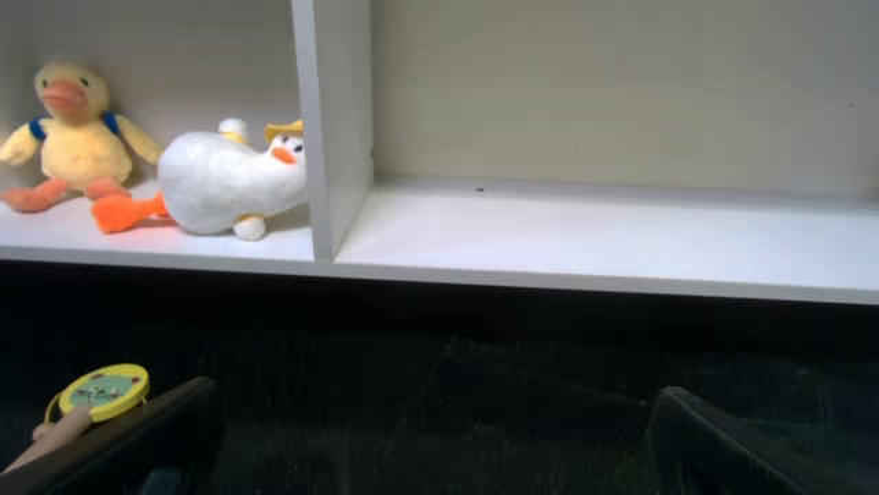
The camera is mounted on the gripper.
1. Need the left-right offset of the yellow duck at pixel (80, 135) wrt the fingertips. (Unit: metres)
Left by 0.31 m.
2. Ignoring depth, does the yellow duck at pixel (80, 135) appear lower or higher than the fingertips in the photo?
Higher.
